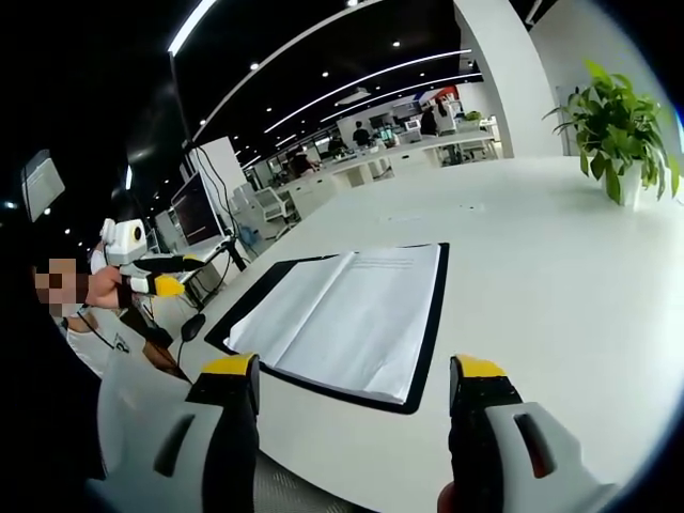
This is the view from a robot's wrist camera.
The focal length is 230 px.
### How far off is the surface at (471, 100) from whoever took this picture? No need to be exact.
~458cm

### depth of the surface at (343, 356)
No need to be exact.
~26cm

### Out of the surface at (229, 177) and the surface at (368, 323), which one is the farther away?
the surface at (229, 177)

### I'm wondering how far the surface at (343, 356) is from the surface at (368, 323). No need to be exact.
~6cm

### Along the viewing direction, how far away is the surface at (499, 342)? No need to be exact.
~20cm

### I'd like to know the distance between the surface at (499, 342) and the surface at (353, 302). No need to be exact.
~22cm

